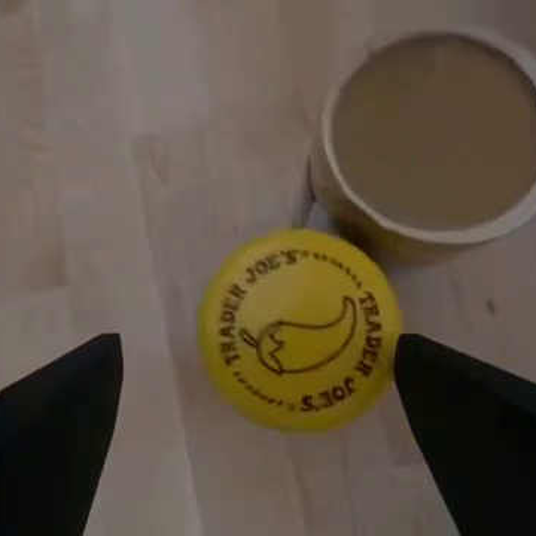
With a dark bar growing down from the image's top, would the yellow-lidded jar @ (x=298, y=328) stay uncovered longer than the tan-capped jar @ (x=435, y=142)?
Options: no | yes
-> yes
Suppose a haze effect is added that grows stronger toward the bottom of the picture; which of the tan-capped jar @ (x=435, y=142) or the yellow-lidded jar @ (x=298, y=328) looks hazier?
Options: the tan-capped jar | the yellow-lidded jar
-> the yellow-lidded jar
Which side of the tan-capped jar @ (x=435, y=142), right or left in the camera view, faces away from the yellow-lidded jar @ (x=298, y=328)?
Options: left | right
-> right
